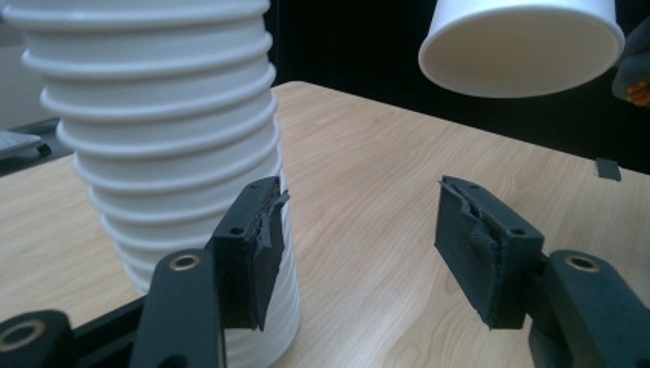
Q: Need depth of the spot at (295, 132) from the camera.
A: 477 millimeters.
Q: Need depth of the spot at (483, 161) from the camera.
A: 405 millimeters.
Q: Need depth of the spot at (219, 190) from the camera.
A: 130 millimeters.
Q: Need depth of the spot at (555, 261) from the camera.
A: 65 millimeters.
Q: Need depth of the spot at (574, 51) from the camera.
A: 153 millimeters.
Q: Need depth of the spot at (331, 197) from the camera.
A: 349 millimeters.
